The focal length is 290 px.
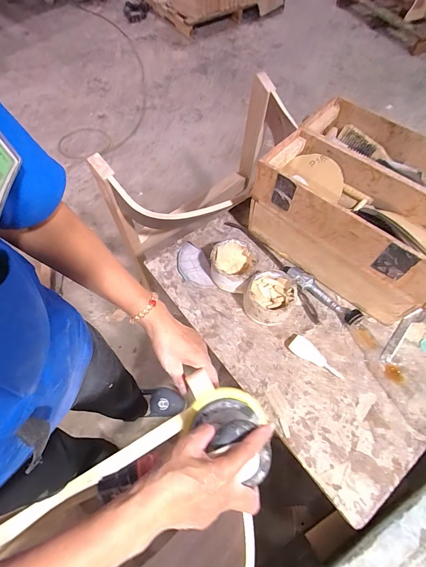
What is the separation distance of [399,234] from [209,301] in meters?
0.313

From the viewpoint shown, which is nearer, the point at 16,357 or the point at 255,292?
the point at 16,357

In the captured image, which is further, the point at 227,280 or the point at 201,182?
the point at 201,182

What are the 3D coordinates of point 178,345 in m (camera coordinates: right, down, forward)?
(-0.049, 0.087, 0.413)

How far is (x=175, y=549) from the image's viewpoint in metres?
0.420

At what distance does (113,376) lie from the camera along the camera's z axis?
0.581m

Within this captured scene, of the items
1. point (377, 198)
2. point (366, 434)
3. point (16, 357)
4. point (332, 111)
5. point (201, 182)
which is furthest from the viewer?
point (201, 182)

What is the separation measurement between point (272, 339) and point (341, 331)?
12.5cm

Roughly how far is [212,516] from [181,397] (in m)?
0.792

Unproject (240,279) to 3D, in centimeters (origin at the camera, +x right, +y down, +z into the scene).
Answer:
(4.7, -0.7, 50.7)

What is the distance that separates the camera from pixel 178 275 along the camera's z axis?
1.858ft

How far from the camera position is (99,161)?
0.610 meters

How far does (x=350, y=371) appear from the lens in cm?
48.1

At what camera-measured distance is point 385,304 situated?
480mm

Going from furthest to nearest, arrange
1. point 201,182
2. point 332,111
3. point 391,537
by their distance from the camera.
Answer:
1. point 201,182
2. point 332,111
3. point 391,537

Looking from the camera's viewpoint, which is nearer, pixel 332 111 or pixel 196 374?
pixel 196 374

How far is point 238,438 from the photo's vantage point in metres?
0.325

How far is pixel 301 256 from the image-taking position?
1.798 feet

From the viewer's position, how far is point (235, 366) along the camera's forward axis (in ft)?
1.593

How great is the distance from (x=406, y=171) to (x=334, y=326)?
27.8 centimetres

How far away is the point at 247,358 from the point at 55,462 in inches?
16.18

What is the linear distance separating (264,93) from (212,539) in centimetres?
95.5

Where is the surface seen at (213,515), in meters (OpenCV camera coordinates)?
(0.000, 0.229, 0.290)
